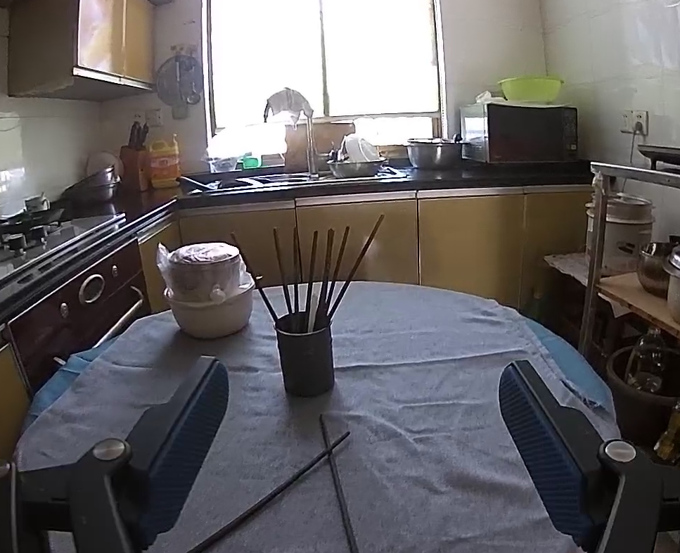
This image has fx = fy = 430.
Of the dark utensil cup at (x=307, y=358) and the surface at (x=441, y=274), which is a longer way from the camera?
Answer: surface at (x=441, y=274)
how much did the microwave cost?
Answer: can't tell from the photo
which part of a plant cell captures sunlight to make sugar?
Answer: the chloroplast
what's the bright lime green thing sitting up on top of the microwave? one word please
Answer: bowl
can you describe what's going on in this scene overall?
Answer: it's a kitchen with yellowish cabinets, a dark countertop and a bright window over the sink. in front is a round table covered with a grayish-blue cloth, holding a dark cup of thin sticks, a couple of loose sticks and some white containers. two gripper jaws reach in from the bottom corners.
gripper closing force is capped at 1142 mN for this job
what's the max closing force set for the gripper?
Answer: the closing force is capped at 1142 mN.
